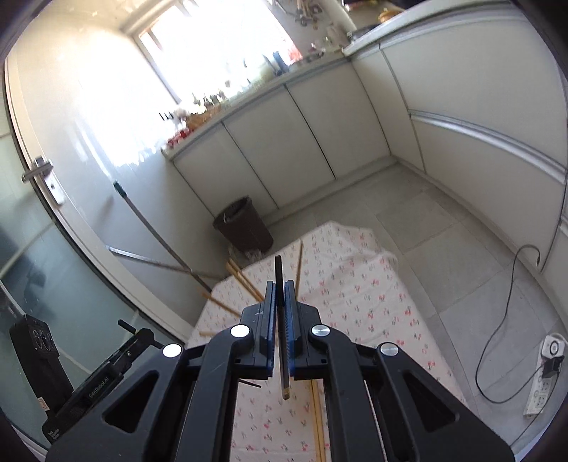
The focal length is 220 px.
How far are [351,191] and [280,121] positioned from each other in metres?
0.593

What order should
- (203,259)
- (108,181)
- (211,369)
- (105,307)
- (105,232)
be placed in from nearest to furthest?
1. (211,369)
2. (105,307)
3. (105,232)
4. (108,181)
5. (203,259)

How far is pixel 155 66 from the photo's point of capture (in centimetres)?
127.7

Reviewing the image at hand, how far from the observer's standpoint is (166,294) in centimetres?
77.2

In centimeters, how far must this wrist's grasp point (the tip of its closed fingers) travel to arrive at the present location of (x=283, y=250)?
56.7

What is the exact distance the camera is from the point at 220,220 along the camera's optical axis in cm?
124.2

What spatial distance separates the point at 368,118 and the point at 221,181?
95.5cm

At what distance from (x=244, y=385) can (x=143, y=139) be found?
4.188 feet

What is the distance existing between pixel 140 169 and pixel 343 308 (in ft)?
3.518

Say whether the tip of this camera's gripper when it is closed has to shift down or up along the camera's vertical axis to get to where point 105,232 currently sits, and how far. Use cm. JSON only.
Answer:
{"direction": "up", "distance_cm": 4.4}

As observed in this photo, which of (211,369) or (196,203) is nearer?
(211,369)

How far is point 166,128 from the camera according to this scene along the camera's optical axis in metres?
1.260

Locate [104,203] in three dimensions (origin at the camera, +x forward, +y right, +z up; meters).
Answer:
(0.639, -0.677, 0.123)

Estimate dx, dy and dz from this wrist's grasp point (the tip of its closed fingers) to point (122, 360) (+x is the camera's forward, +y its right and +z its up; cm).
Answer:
(0.0, -13.8, -7.3)

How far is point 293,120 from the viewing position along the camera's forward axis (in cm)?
108.0

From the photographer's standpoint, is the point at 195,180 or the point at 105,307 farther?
the point at 195,180

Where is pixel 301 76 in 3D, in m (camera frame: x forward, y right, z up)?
(0.942, 0.112, 0.840)

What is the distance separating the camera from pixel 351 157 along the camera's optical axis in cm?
120.5

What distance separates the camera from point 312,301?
1.581ft

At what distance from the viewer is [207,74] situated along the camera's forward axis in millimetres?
1372

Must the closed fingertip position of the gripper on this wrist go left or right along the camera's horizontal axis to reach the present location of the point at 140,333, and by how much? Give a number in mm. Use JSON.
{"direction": "left", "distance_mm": 145}

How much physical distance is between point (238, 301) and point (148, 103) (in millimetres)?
1464

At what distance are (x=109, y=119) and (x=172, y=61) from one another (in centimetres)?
105.9

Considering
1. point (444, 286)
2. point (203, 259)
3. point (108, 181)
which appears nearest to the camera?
point (444, 286)

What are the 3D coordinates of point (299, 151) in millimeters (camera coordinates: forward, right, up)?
(1182, 112, 474)

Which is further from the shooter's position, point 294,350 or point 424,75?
point 424,75

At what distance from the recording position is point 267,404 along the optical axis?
32.9 cm
